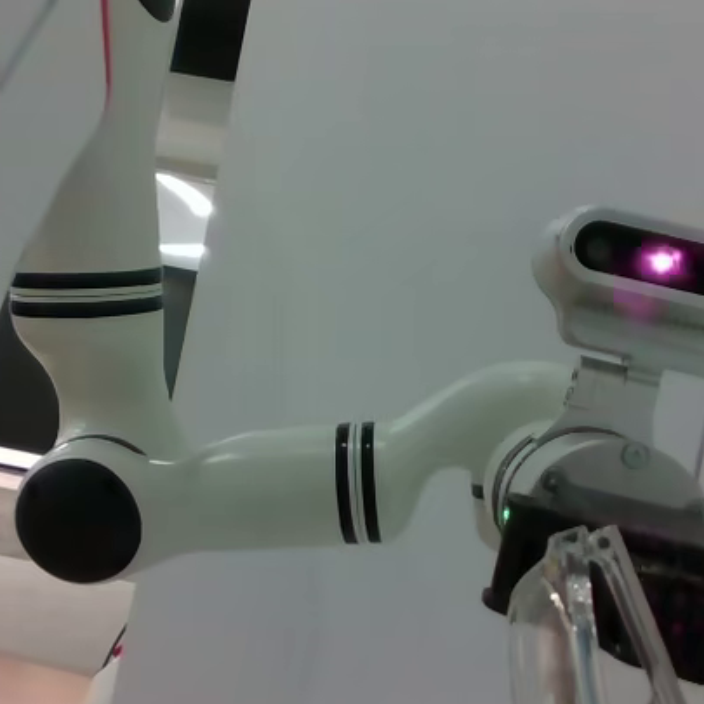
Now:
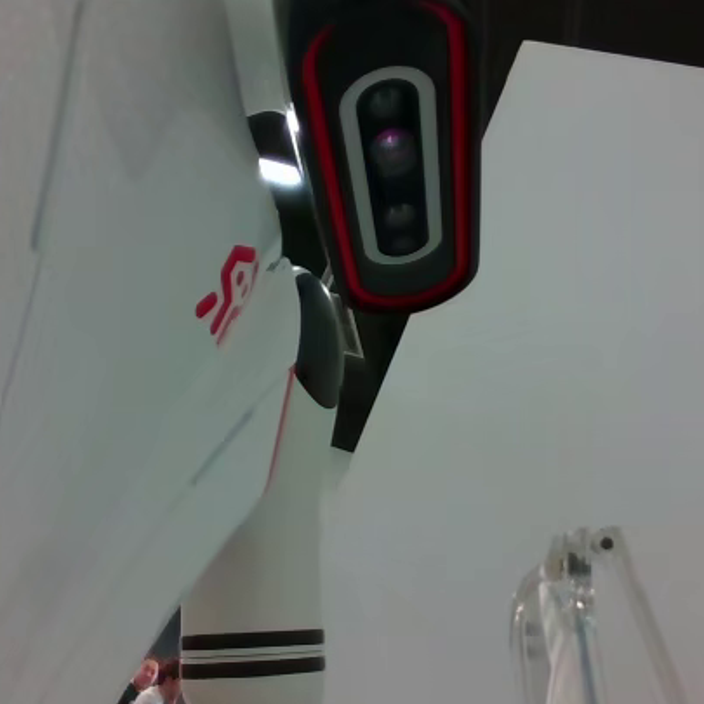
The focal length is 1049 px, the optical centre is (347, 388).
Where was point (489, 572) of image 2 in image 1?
[392, 178]
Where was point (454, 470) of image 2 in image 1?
[342, 75]
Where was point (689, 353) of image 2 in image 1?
out of view
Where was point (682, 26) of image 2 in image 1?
out of view
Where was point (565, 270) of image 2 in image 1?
out of view
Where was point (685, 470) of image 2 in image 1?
[583, 32]
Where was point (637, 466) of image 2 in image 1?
[533, 37]
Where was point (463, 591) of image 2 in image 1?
[368, 202]
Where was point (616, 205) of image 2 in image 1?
out of view
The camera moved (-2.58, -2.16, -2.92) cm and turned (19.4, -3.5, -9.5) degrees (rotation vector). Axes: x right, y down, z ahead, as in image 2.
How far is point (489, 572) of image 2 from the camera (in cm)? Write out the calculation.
Same point in image 1: (392, 178)
Lens distortion: small
Without the rotation = (392, 178) rotated by (-19.4, 3.5, 9.5) degrees = (461, 551)
Disparity in x = 461 − 489 = -28 px
Pixels from centre = 461 − 347 = 114 px
Depth = (focal length × move right − pixels from centre × move ahead) / disparity = (1049 × (-2.58) − 114 × (-2.92)) / (-28) = (-2706.42 − (-332.88)) / (-28) = -2373.54 / (-28) = 84.8 cm
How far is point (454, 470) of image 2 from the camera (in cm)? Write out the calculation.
Same point in image 1: (342, 75)
Lens distortion: small
Without the rotation = (342, 75) rotated by (-19.4, 3.5, 9.5) degrees = (426, 446)
Disparity in x = 426 − 454 = -28 px
Pixels from centre = 426 − 347 = 79 px
Depth = (focal length × move right − pixels from centre × move ahead) / disparity = (1049 × (-2.58) − 79 × (-2.92)) / (-28) = (-2706.42 − (-230.68)) / (-28) = -2475.74 / (-28) = 88.4 cm
